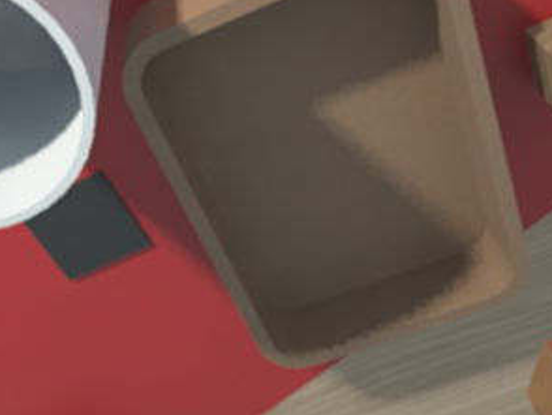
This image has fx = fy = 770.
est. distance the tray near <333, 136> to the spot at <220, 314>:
4.5 inches.
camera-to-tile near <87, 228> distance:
13.7 inches.
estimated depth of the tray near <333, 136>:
13.3 inches.
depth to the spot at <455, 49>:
11.5 inches.
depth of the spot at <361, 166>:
13.7 inches.
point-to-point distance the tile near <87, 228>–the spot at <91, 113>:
6.2 inches.
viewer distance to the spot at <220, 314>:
15.4 inches.
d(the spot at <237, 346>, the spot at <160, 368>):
1.7 inches.
